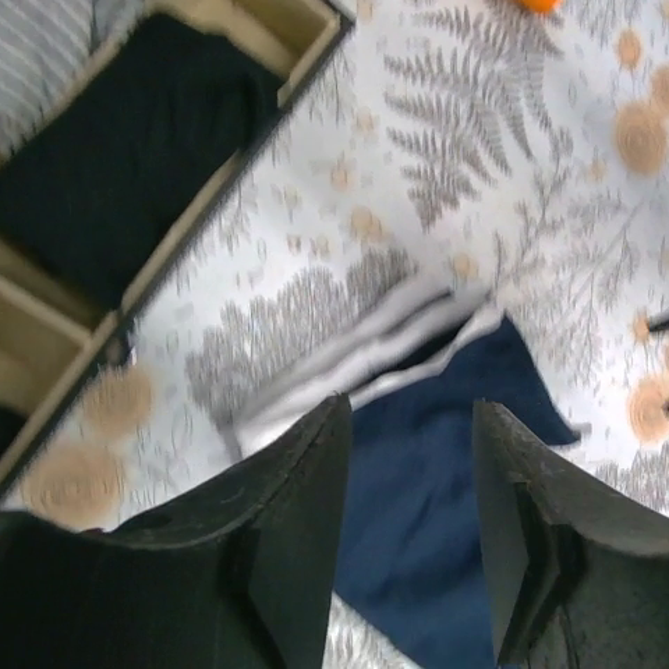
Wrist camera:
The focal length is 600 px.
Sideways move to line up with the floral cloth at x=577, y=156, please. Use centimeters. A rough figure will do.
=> My estimate is 10 cm right.
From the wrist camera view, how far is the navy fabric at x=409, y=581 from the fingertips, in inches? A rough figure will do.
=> Something like 8 in.
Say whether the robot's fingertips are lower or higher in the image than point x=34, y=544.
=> The robot's fingertips are higher in the image.
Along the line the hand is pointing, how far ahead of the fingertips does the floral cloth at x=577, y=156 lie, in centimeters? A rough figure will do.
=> 23 cm or so.
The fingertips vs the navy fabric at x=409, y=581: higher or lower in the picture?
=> In the picture, the fingertips appear higher than the navy fabric at x=409, y=581.
